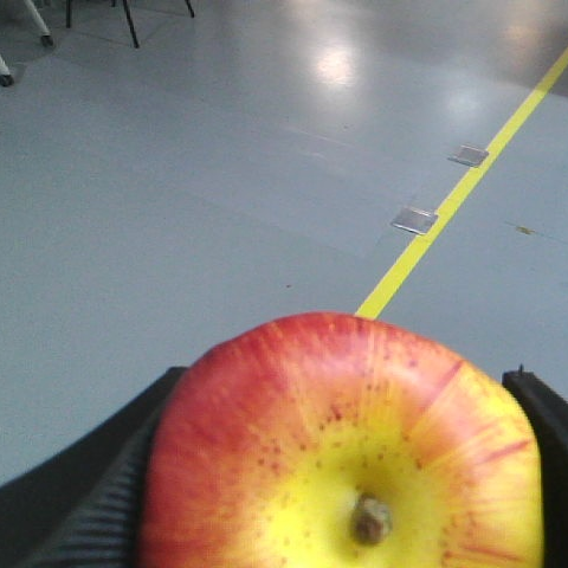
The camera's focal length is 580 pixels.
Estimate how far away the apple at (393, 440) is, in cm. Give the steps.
Physical span: about 6.2 cm
Edges: (154, 440), (535, 440)
Apparent span = 535 - 154 = 381 px
Distance = focal length * physical span / apparent span = 580 * 6.2 / 381 = 9.4 cm
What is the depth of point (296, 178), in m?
2.06
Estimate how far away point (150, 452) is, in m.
0.09
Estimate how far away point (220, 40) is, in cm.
298.1
